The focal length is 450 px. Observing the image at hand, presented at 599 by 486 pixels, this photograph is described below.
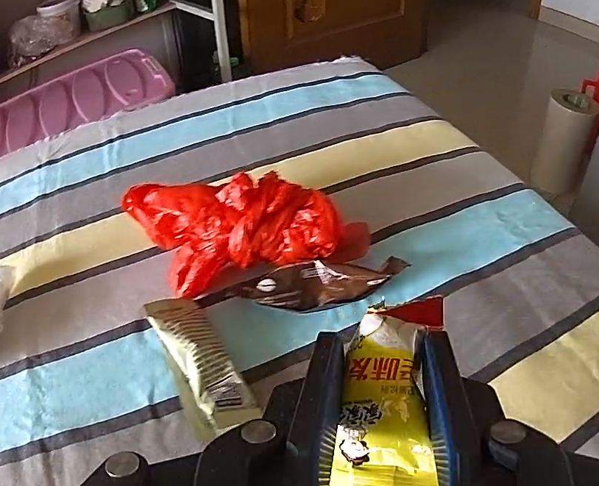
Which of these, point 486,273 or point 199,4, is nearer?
point 486,273

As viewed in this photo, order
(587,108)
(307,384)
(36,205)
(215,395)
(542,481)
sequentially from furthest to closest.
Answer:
(587,108), (36,205), (215,395), (307,384), (542,481)

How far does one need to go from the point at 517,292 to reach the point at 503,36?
215.2cm

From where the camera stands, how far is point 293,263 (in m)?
0.229

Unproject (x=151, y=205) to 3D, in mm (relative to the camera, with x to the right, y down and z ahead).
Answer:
(-78, -19, 228)

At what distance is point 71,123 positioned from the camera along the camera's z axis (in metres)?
0.818

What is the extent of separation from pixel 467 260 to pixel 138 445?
198 millimetres

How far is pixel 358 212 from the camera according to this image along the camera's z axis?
0.915ft

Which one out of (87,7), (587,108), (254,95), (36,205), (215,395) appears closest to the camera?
(215,395)

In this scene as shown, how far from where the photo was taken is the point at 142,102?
841 millimetres

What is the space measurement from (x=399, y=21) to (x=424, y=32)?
19.5cm

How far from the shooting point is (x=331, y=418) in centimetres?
9.3

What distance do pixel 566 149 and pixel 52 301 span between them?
1077mm

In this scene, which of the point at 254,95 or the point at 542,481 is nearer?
the point at 542,481

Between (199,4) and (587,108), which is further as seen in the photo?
(199,4)

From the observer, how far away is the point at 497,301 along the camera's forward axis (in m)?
0.220

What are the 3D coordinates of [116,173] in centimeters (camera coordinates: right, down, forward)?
(-14.6, -5.2, 33.5)

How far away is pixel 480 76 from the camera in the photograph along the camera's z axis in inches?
61.23

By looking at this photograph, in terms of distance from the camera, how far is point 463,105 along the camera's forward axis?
1.381 metres

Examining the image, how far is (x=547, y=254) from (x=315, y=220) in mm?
140

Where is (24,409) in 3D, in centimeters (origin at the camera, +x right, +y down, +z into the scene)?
(-14.9, 8.6, 19.6)

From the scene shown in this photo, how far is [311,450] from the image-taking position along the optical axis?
7.8 cm

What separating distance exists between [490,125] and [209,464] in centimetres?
142.3
